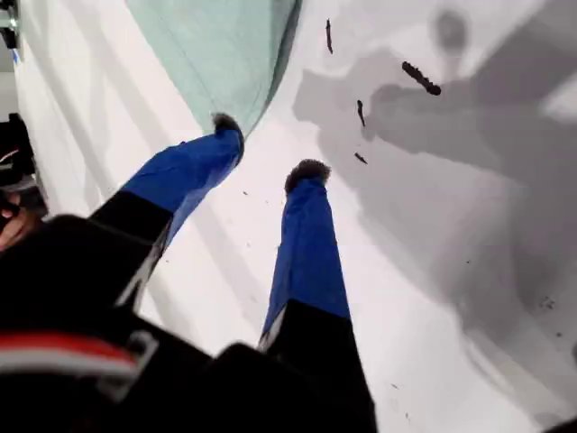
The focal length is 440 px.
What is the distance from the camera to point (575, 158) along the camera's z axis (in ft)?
0.373
